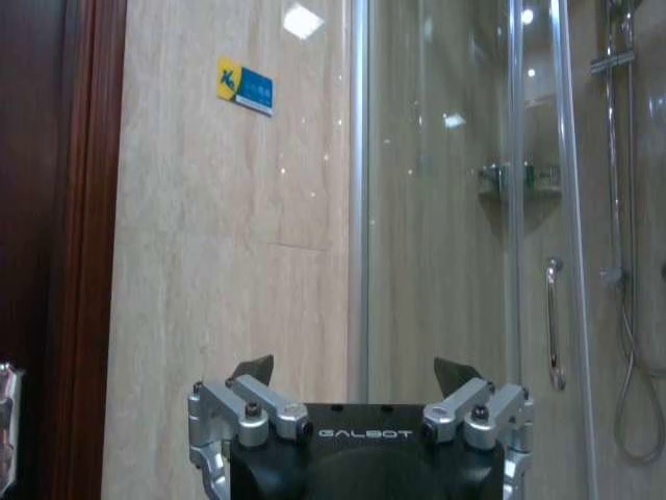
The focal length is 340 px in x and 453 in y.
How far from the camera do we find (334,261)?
0.803m

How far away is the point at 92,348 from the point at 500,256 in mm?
661

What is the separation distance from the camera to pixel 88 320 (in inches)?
19.49

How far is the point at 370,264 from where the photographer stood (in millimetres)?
808

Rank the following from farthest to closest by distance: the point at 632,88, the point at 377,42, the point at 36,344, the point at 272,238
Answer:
the point at 632,88 → the point at 377,42 → the point at 272,238 → the point at 36,344

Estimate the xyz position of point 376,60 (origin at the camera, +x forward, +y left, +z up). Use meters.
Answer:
(0.856, -0.095, 0.362)

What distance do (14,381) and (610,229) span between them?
5.130 feet

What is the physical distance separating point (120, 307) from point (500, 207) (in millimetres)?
648

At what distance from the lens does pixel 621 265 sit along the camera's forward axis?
1103 millimetres

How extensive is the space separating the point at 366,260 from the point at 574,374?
0.437 m

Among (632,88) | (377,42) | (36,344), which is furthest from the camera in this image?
(632,88)

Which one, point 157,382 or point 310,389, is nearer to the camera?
point 157,382

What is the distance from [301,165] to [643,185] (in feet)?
3.687

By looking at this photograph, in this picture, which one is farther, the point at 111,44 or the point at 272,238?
the point at 272,238

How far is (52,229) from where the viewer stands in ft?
1.709

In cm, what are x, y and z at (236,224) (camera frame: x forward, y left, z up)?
(66.2, 20.0, 4.0)

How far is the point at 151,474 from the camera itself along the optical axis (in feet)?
1.800

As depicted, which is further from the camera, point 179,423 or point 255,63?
point 255,63

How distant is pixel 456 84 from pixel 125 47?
60.8cm

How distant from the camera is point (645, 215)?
3.554 feet

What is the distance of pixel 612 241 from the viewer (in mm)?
1116

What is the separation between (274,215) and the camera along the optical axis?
713 millimetres

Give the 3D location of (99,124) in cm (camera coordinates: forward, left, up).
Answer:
(51.9, 37.1, 14.7)
